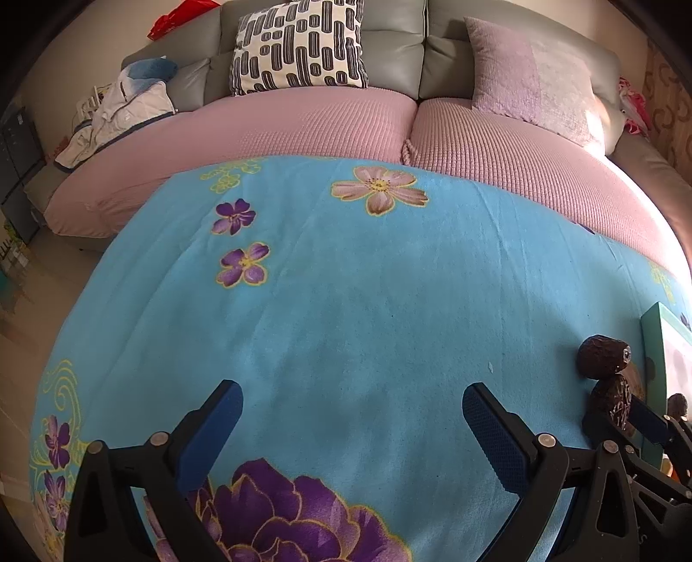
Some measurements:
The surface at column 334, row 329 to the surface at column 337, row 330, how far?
It comes to 0.2 centimeters.
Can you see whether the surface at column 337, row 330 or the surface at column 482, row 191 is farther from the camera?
It would be the surface at column 482, row 191.
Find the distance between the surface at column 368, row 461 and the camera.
About 11.7 centimeters.
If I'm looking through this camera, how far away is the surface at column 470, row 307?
Looks like 16.3 centimeters.
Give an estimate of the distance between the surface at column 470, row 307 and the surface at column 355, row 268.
8.2 centimeters or so.
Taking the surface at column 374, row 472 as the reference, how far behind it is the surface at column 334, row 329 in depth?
Roughly 4.3 centimeters farther from the camera.
